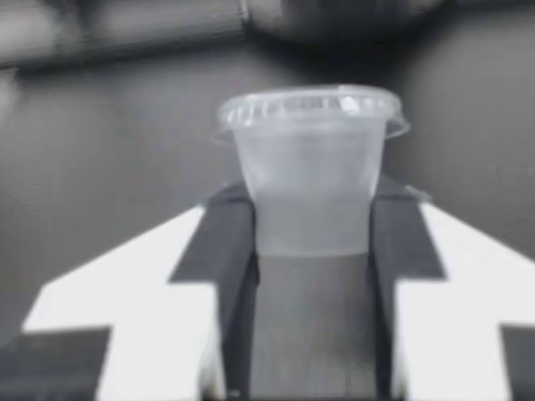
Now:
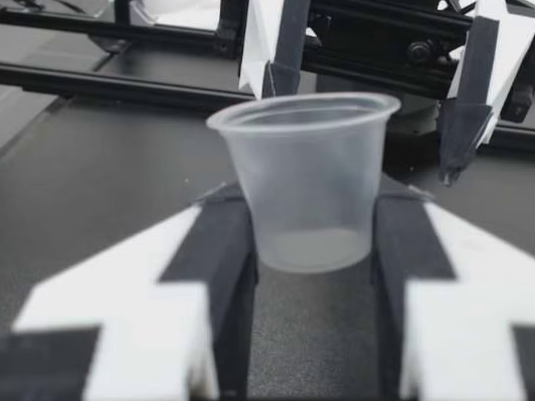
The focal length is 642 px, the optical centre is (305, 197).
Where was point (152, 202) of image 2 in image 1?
[137, 170]
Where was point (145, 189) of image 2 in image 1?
[128, 159]
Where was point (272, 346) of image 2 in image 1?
[288, 286]
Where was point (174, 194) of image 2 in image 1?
[158, 156]
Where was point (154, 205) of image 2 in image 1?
[140, 173]
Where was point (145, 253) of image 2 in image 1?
on the gripper
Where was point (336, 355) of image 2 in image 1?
[357, 279]
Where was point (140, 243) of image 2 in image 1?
on the gripper
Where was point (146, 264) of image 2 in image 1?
on the gripper
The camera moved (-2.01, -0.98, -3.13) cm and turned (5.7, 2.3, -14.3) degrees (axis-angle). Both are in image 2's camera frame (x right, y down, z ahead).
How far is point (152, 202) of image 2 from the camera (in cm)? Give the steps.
Match in image 1: (137, 170)
Lens distortion: small
With the camera's turn undone = (137, 170) rotated by (-5.7, -2.3, 14.3) degrees = (114, 189)
Shift in x = 114 - 152 = -38 px
Pixels from centre = 114 - 305 = -191 px
Depth = (focal length * move right - pixels from centre * move ahead) / shift = (642 * (-2.01) - (-191) * (-3.13)) / (-38) = (-1290.42 - 597.83) / (-38) = -1888.25 / (-38) = 49.7 cm
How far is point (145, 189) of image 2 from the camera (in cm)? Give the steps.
Match in image 1: (128, 159)
Lens distortion: small
With the camera's turn undone = (128, 159) rotated by (-5.7, -2.3, 14.3) degrees = (108, 176)
Shift in x = 108 - 145 = -37 px
Pixels from centre = 108 - 305 = -197 px
Depth = (focal length * move right - pixels from centre * move ahead) / shift = (642 * (-2.01) - (-197) * (-3.13)) / (-37) = (-1290.42 - 616.61) / (-37) = -1907.03 / (-37) = 51.5 cm
